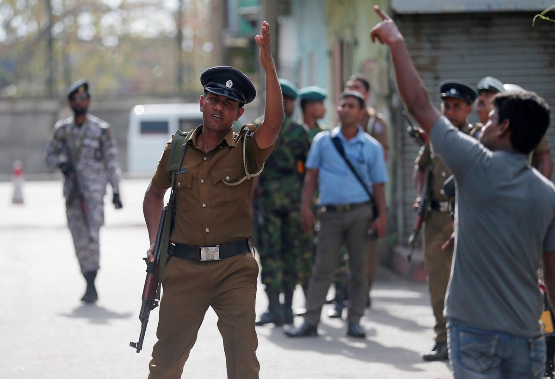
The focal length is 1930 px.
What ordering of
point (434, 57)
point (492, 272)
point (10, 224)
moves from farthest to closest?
1. point (10, 224)
2. point (434, 57)
3. point (492, 272)

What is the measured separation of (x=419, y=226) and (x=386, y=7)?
926 cm

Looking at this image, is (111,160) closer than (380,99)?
Yes

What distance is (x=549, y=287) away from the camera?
756 cm

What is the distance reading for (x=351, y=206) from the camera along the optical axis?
15922 mm

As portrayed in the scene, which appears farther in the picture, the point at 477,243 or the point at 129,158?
the point at 129,158

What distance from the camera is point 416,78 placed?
7.31m

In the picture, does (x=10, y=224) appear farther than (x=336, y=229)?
Yes

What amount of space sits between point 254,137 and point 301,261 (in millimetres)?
8215

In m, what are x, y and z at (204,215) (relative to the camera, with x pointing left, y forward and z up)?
(0.36, 9.61, -0.13)

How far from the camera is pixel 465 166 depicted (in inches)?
285

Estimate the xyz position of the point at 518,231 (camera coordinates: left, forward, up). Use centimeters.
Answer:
(-91, 730, -16)

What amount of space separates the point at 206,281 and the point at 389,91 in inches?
564

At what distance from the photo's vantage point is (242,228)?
9.82 meters

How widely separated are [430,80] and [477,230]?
52.3ft

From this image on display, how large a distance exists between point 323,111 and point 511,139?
36.9ft

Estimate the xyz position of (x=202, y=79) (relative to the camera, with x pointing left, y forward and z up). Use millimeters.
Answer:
(377, 9695, 555)

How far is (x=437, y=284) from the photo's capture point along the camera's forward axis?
13828mm

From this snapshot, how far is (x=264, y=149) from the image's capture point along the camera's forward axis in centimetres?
953

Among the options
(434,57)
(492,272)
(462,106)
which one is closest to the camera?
(492,272)

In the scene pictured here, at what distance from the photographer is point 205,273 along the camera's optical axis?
31.4ft

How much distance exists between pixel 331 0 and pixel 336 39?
75cm

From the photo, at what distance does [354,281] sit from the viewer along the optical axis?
52.5 ft
